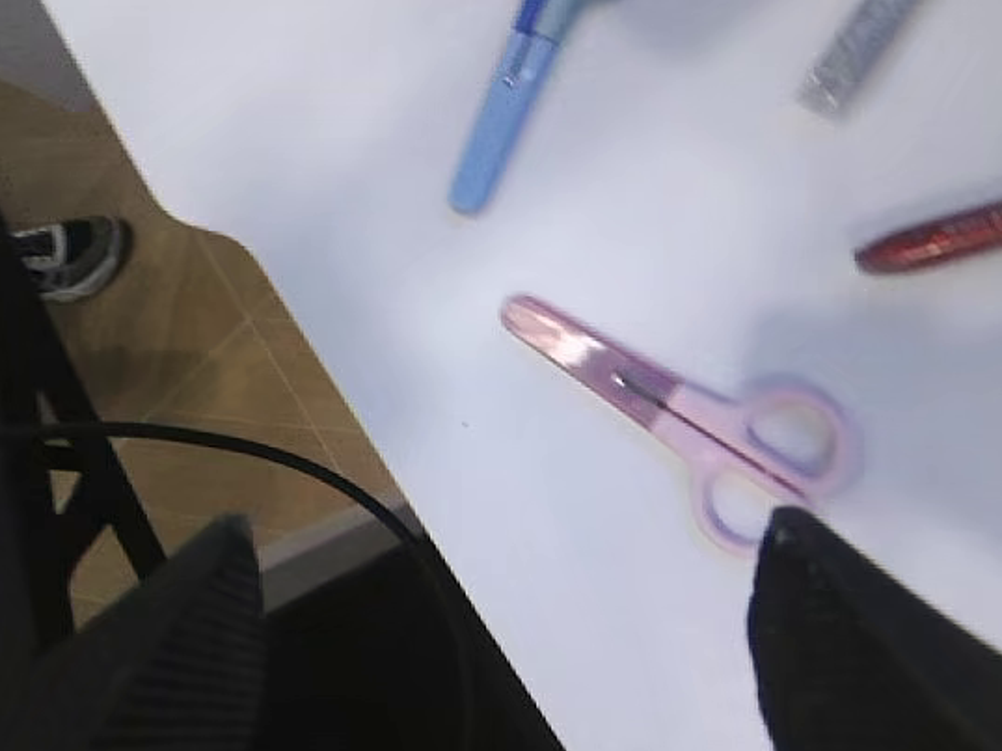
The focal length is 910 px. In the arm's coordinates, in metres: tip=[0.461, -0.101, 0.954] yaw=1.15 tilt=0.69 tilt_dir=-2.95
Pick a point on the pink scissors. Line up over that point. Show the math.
Pink scissors: pixel (693, 422)
Spot straight below the gripper: (731, 489)
Offset right in the picture ≈ -0.010 m
Offset up in the picture ≈ 0.021 m
Picture right, in the arm's axes = (cos(yaw), sin(yaw)) = (cos(1.15), sin(1.15)) = (0.408, 0.913)
Picture up, in the arm's axes = (-sin(yaw), cos(yaw)) = (-0.913, 0.408)
Move = offset right × picture right + offset up × picture up = -0.010 × (0.408, 0.913) + 0.021 × (-0.913, 0.408) = (-0.023, -0.001) m
Target = tip + move = (0.461, -0.101) + (-0.023, -0.001) = (0.438, -0.102) m
Length of the move = √((-0.023)² + (-0.001)²) = 0.023 m
Already lined up (within 0.02 m)? 0.023 ≥ 0.02, so no
